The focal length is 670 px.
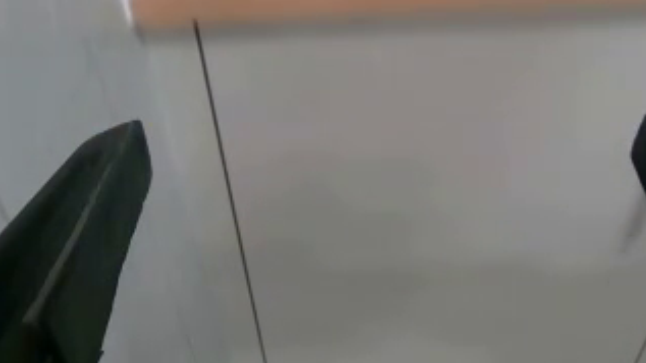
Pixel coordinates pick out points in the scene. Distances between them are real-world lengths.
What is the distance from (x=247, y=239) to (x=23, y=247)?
1.445ft

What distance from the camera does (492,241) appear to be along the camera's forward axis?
538mm

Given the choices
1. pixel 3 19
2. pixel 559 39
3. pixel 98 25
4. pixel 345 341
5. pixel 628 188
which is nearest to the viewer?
pixel 3 19

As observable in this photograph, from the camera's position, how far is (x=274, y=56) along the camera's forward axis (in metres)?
0.413

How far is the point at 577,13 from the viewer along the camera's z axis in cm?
39.6

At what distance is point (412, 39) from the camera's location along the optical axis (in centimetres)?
40.6

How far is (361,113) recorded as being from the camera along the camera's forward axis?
0.445 m

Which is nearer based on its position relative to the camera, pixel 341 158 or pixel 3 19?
pixel 3 19

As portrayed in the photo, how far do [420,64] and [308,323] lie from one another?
0.294 meters

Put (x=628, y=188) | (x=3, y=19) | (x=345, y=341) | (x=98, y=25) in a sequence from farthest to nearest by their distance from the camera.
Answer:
(x=345, y=341), (x=628, y=188), (x=98, y=25), (x=3, y=19)

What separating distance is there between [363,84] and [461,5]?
80 mm

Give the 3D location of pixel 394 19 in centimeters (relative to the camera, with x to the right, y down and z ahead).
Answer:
(4.3, -9.8, 39.8)

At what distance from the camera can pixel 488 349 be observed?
0.654m

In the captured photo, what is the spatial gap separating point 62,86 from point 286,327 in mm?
376

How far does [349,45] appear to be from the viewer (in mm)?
409

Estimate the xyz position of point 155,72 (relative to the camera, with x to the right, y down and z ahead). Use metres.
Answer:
(-0.104, -0.069, 0.421)

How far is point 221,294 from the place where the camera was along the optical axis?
0.578 meters

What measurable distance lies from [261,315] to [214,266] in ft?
0.260

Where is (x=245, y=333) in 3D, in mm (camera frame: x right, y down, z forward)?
(-71, 140, 621)

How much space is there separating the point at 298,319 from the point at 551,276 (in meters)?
0.228

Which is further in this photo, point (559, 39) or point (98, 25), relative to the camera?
point (559, 39)

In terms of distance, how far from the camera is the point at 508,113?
0.445m

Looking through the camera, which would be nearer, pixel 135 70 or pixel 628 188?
pixel 135 70
